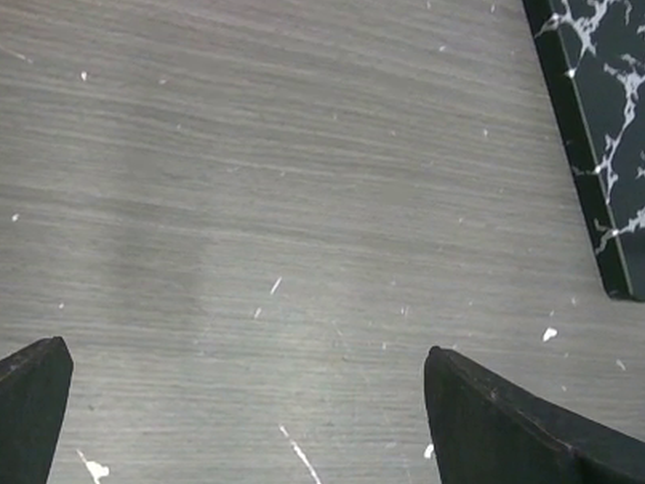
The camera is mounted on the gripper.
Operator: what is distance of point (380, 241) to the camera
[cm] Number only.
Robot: 35.2
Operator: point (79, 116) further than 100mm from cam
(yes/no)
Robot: yes
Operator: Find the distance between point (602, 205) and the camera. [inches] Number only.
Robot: 15.6
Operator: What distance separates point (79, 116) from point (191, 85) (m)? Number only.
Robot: 0.056
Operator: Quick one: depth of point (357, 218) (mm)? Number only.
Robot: 346
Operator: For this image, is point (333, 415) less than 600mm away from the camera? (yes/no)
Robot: yes
